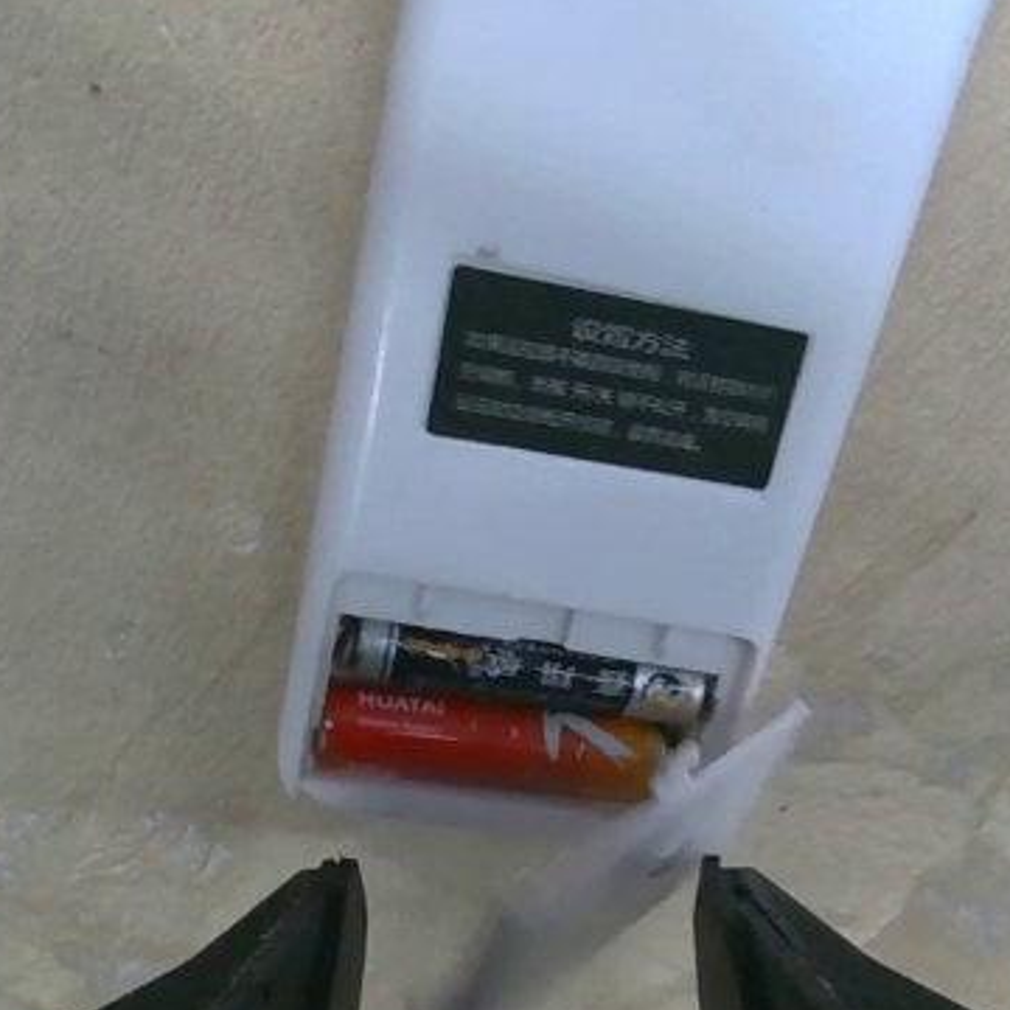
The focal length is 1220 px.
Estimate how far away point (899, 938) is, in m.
0.18
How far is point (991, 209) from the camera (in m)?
0.14
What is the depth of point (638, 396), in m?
0.12
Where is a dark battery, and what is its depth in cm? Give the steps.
Pixel: (388, 655)
Edge pixels: (338, 645), (710, 700)
Span in the image = sqrt((710 - 338)**2 + (700 - 645)**2) = 376 px
Physical span ~ 4.4 cm
Depth = focal length * physical span / span in the image = 1220 * 4.4 / 376 = 14.3 cm
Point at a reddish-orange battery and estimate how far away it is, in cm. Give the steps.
Pixel: (439, 739)
Edge pixels: (320, 725), (660, 763)
Span in the image = sqrt((660 - 320)**2 + (763 - 725)**2) = 342 px
Physical span ~ 4.1 cm
Depth = focal length * physical span / span in the image = 1220 * 4.1 / 342 = 14.6 cm
